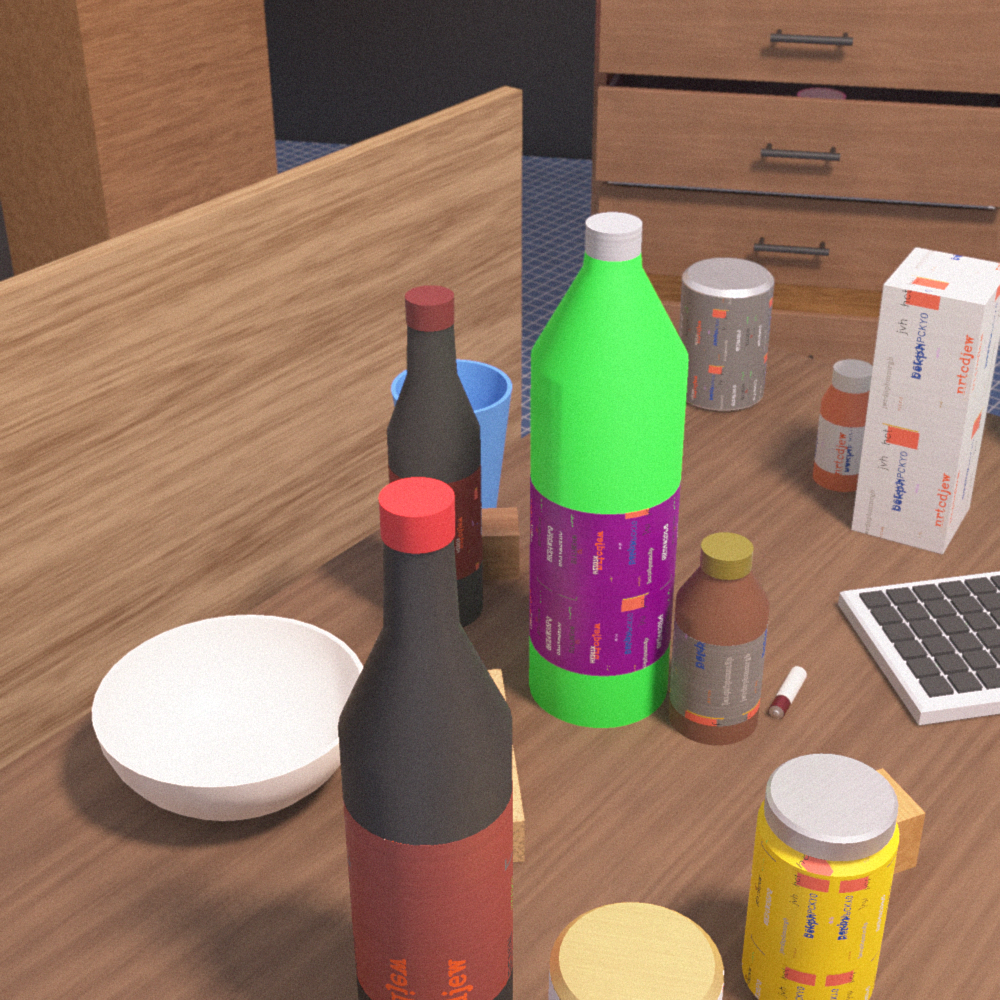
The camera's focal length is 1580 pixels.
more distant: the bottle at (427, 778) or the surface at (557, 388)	surface at (557, 388)
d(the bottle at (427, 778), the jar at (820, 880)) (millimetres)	198
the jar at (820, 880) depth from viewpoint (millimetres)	723
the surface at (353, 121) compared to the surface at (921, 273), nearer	surface at (921, 273)
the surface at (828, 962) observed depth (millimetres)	749
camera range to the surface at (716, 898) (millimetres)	850
